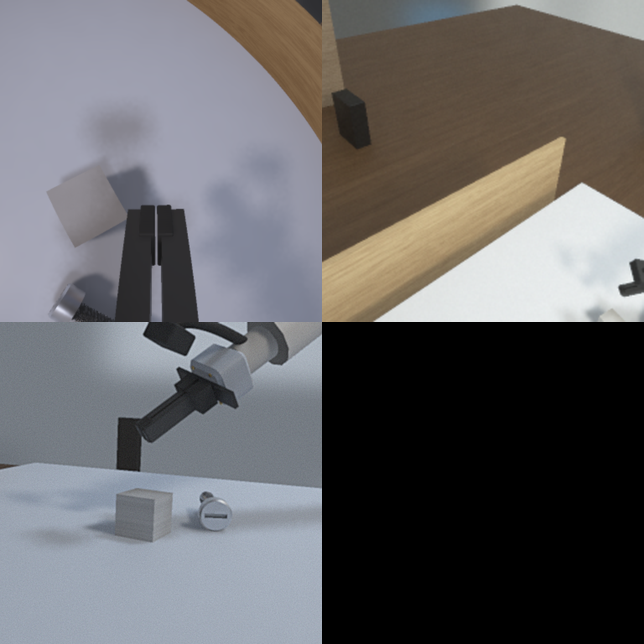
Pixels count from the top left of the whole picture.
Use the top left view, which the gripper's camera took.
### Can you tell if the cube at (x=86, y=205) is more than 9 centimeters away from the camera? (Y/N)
Y.

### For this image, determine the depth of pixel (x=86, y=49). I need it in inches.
9.6 inches.

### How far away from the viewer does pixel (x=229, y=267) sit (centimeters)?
20.6 centimeters.

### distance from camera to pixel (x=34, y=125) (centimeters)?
19.2 centimeters.

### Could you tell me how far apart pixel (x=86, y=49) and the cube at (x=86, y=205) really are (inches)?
8.4 inches.

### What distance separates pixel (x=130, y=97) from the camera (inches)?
9.3 inches.

